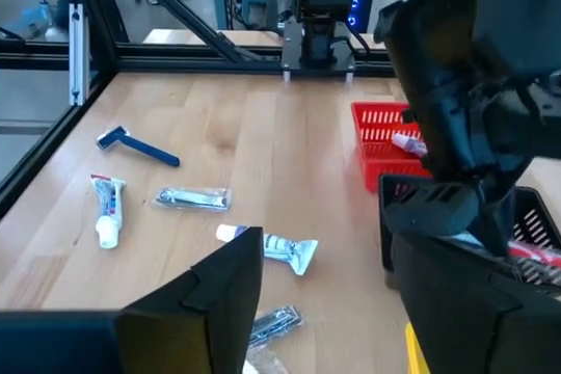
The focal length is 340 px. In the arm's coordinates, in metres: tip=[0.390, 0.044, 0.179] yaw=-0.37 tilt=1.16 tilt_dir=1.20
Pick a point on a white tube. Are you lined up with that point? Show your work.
White tube: at (108, 186)
Where the gripper would land if lowered vertically: below the picture
Error right in the picture: about -0.217 m
Error up in the picture: about 0.192 m
Picture right, in the arm's axes = (cos(yaw), sin(yaw)) = (cos(-0.37), sin(-0.37)) = (0.932, -0.362)
Picture up, in the arm's axes = (-sin(yaw), cos(yaw)) = (0.362, 0.932)
Move = error right * picture right + error up * picture up = -0.217 * (0.932, -0.362) + 0.192 * (0.362, 0.932) = (-0.133, 0.257) m
Target = tip + move = (0.390, 0.044) + (-0.133, 0.257) = (0.257, 0.301) m
Distance to move = sqrt((-0.133)^2 + 0.257^2) = 0.289 m
Lined up (within 0.02 m)? 0.289 >= 0.02, so no
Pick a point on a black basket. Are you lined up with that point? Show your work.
Black basket: at (535, 230)
Where the gripper would land if lowered vertically: below the picture
Error right in the picture: about 0.210 m
Error up in the picture: about 0.132 m
Picture right, in the arm's axes = (cos(yaw), sin(yaw)) = (cos(-0.37), sin(-0.37)) = (0.932, -0.362)
Picture up, in the arm's axes = (-sin(yaw), cos(yaw)) = (0.362, 0.932)
Move = error right * picture right + error up * picture up = 0.210 * (0.932, -0.362) + 0.132 * (0.362, 0.932) = (0.244, 0.047) m
Target = tip + move = (0.390, 0.044) + (0.244, 0.047) = (0.634, 0.091) m
Distance to move = sqrt(0.244^2 + 0.047^2) = 0.248 m
Lined up (within 0.02 m)? 0.248 >= 0.02, so no
